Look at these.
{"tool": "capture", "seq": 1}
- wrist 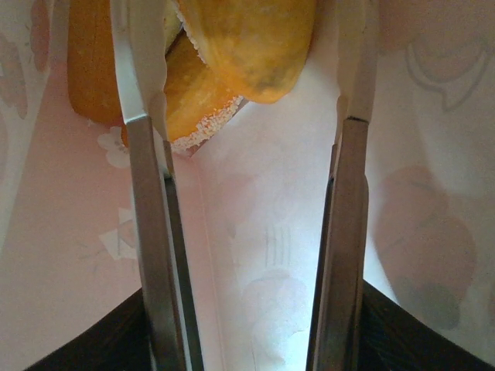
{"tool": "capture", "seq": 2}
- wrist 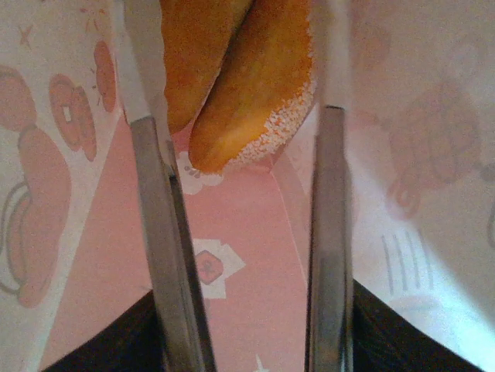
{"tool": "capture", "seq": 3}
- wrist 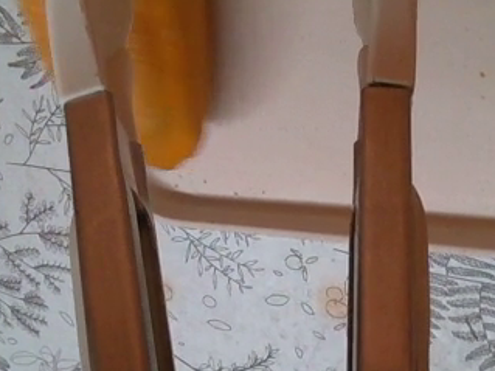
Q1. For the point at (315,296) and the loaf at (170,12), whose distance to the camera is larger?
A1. point at (315,296)

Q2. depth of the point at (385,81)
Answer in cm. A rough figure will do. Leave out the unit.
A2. 8

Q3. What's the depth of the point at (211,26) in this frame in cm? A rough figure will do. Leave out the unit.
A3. 20

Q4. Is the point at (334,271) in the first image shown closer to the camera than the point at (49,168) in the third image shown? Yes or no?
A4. Yes.

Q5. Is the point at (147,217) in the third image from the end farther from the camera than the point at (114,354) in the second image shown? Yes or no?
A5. Yes.

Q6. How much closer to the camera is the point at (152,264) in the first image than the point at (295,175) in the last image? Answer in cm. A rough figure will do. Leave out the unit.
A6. 14

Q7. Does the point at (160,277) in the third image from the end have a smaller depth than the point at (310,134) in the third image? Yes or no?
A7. Yes.

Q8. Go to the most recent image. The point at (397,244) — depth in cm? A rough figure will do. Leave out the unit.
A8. 8

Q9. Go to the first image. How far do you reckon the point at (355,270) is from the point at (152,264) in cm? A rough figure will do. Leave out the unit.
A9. 5

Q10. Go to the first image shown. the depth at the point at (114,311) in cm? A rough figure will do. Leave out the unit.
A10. 7

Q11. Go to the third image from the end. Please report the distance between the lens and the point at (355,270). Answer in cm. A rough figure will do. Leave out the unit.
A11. 7

